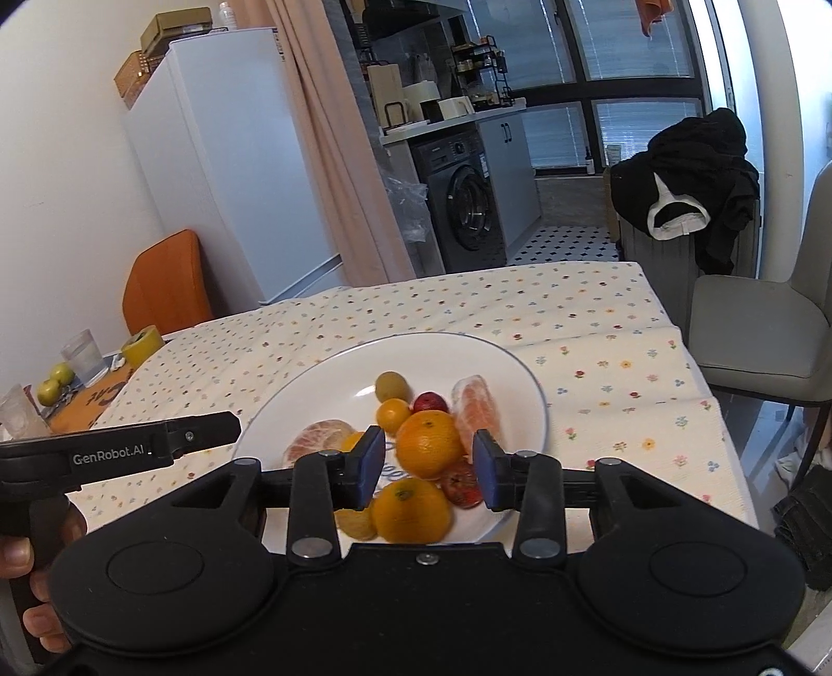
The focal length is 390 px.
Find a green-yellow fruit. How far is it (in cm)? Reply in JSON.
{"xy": [393, 385], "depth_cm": 28.1}
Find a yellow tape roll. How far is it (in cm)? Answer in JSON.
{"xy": [141, 343], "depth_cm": 52.1}
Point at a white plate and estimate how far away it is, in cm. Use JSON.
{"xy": [323, 380], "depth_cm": 30.2}
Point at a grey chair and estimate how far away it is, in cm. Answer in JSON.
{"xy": [759, 323], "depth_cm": 64.2}
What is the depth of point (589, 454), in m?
0.210
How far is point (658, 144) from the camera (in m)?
0.829
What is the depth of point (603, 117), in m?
2.059
